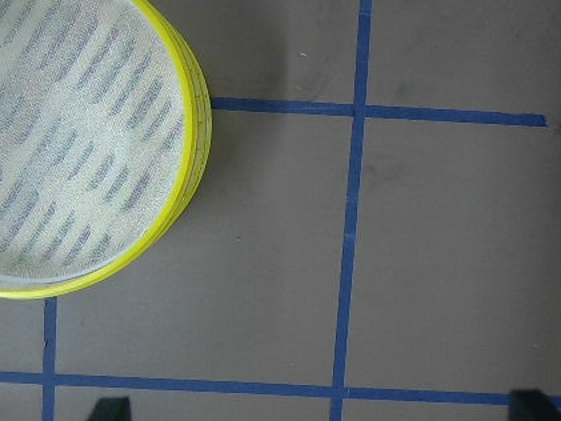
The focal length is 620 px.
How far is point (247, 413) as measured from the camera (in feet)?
1.746

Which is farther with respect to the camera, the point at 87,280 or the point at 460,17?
the point at 460,17

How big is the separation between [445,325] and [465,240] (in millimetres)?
74

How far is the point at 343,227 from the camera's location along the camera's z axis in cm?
50.7

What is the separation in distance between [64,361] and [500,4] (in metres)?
0.459

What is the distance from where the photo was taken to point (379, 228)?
0.508 m

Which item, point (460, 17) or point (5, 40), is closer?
point (5, 40)

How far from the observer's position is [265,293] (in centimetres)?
51.5

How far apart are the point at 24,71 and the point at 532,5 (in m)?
0.383

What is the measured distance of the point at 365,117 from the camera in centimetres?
49.2

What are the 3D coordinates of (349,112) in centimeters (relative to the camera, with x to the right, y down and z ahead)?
(5.6, -7.9, 49.1)

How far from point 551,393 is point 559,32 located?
0.302m

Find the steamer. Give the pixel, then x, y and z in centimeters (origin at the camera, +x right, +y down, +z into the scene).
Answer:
(20,119), at (-17.2, -6.0, 40.2)

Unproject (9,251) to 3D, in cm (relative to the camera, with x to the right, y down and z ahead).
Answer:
(-18.2, 2.7, 41.5)

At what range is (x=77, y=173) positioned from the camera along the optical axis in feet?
1.340

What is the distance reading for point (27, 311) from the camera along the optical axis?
0.513 meters

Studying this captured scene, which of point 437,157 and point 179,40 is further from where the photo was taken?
point 437,157

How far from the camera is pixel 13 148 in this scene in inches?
15.96
